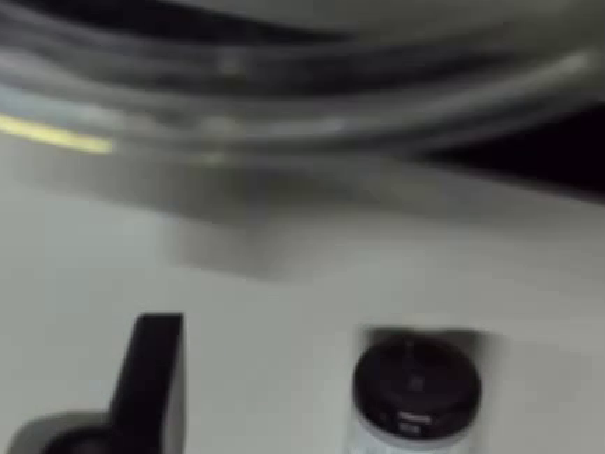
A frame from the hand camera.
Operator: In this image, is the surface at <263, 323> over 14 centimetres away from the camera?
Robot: Yep.
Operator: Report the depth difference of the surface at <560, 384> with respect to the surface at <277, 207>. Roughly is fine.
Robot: 3 centimetres farther.
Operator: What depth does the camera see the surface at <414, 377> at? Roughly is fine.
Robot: 19 centimetres.
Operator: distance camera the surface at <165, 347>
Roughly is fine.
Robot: It's about 14 centimetres away.
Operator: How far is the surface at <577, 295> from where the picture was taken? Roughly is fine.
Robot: About 20 centimetres.
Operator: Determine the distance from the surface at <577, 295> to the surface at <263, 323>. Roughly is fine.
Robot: That's roughly 6 centimetres.
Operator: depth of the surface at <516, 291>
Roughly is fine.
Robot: I'd say 20 centimetres.
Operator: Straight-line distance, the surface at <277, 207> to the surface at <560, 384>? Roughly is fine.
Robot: Somewhere around 7 centimetres.
